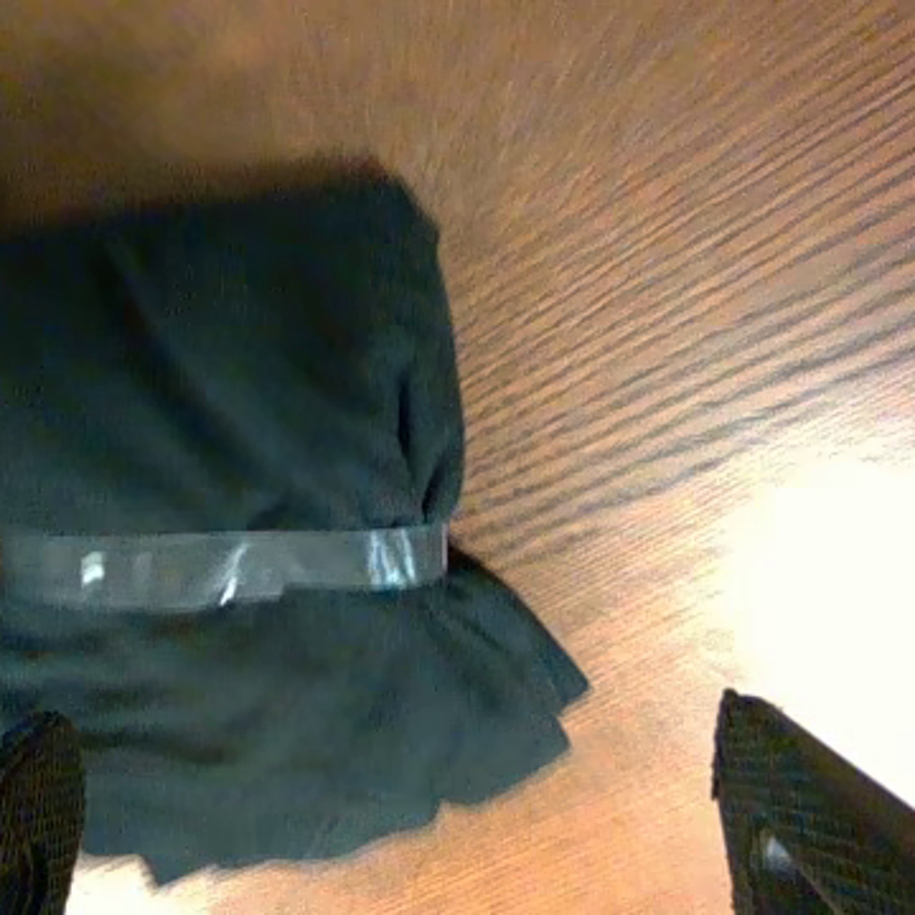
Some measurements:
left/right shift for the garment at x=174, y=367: left: 3.8 centimetres
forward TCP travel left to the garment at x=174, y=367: 8.6 centimetres
